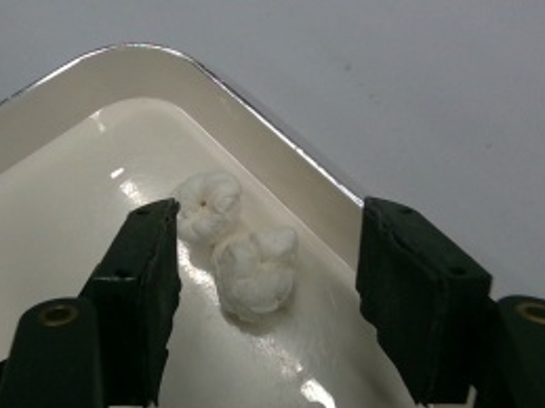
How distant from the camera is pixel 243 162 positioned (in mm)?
139

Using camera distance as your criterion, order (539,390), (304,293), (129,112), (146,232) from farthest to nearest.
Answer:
(129,112)
(304,293)
(146,232)
(539,390)

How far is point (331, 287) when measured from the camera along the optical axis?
0.122 meters

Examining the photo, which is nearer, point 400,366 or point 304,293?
point 400,366

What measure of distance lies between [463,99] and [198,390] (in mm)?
123

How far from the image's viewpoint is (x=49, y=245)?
12.7 cm

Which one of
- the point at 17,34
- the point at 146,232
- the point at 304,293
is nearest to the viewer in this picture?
the point at 146,232

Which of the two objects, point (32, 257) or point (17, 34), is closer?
point (32, 257)

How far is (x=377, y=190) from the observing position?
0.459 feet

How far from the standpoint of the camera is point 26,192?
136mm

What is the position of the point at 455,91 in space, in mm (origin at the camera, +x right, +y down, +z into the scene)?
(61, -38, 159)

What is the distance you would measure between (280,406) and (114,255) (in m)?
0.059

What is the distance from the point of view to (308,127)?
0.495 feet

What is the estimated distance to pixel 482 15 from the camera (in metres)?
0.177

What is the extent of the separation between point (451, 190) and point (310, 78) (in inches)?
2.35

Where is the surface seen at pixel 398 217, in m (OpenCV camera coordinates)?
(0.023, 0.003, 0.088)

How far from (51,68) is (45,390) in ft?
0.479

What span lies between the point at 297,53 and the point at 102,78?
70mm

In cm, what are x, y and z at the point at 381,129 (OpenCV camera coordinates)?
(3.5, -2.4, 15.1)

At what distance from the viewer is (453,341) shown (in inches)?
2.84

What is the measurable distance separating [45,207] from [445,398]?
0.117 metres

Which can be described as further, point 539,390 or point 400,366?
point 400,366

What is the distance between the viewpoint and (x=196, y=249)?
12.7 cm
